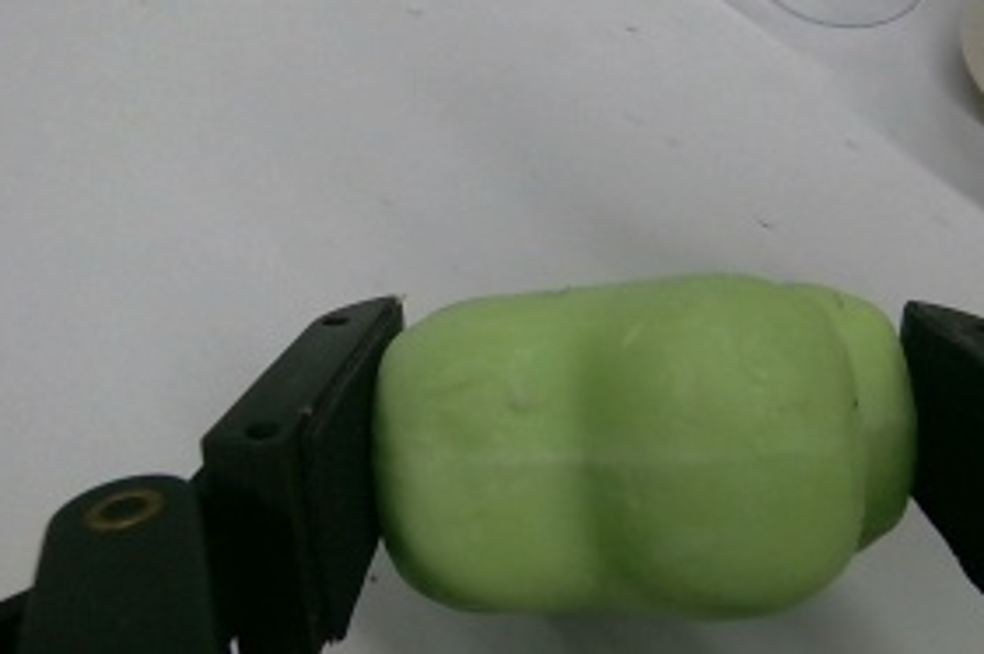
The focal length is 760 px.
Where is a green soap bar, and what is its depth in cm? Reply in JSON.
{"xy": [642, 435], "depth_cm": 7.0}
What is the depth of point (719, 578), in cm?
6.9
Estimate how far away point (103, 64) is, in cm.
16.0
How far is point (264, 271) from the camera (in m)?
0.145
